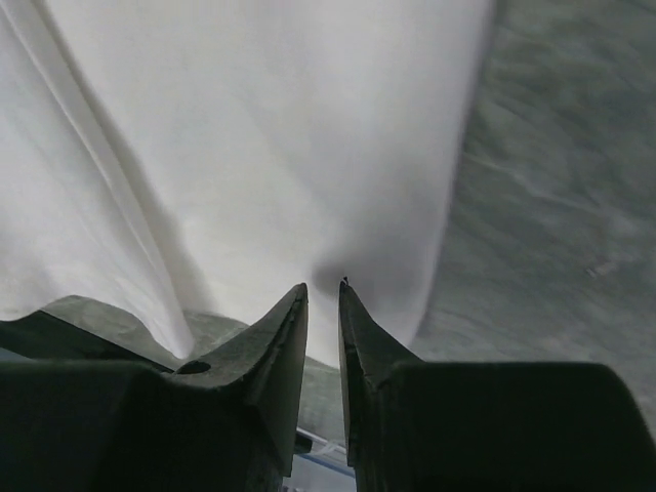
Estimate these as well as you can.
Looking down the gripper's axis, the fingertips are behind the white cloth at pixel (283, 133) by 0.7 in.
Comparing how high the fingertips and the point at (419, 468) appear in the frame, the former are higher.
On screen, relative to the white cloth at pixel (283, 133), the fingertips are lower.
